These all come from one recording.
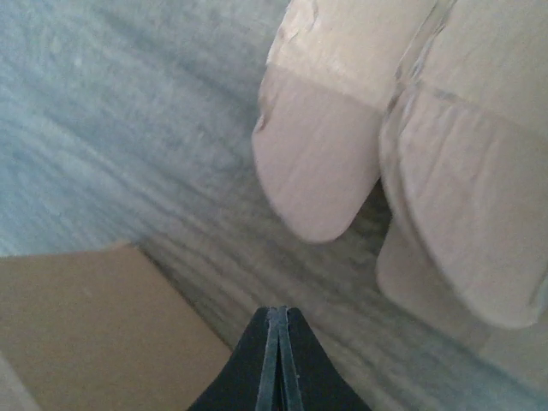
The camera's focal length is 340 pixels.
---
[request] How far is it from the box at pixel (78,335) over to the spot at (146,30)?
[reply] I get 135 mm.
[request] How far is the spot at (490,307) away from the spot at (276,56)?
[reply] Roughly 106 mm in a straight line.
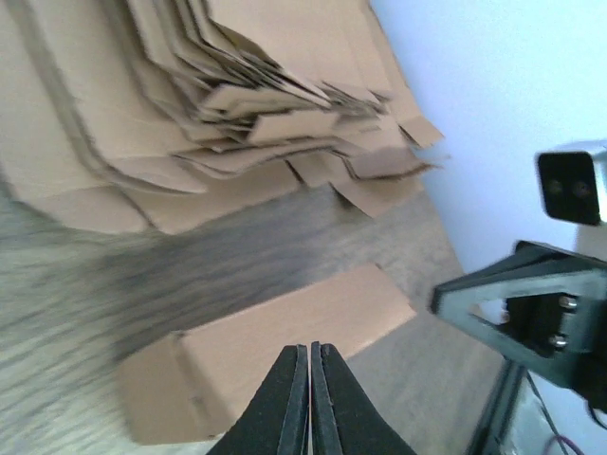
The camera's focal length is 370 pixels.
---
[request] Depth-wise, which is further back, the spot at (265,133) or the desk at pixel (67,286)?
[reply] The farther one is the spot at (265,133).
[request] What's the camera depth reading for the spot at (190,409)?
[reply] About 170 mm from the camera.
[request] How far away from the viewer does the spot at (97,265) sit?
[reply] It's about 243 mm away.
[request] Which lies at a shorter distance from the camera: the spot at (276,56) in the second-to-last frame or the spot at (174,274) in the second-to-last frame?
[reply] The spot at (276,56) in the second-to-last frame.
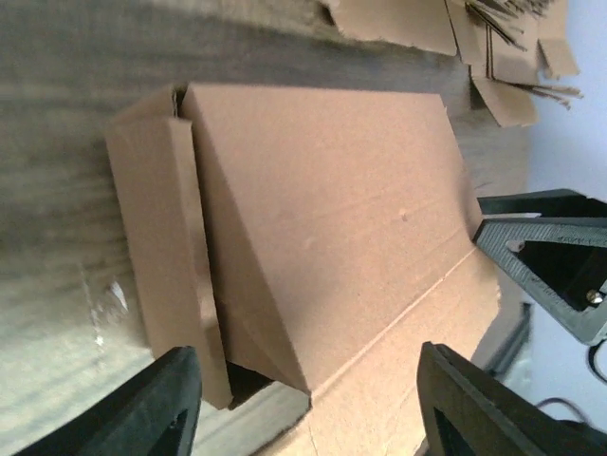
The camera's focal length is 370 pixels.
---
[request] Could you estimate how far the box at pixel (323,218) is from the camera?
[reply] Roughly 118 mm from the viewpoint.
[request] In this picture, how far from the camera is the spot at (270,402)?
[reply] Maybe 208 mm.
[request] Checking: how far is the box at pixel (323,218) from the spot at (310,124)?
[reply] Approximately 35 mm.
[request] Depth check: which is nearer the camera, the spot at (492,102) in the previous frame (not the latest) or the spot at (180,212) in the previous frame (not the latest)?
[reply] That's the spot at (180,212) in the previous frame (not the latest).
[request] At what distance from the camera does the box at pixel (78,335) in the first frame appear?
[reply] 115 mm or so.
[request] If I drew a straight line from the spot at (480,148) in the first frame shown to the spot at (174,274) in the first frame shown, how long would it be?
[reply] It comes to 146 mm.
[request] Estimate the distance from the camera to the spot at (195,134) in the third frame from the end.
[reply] 154 mm.
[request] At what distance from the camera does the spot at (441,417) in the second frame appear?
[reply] The spot at (441,417) in the second frame sits about 446 mm away.
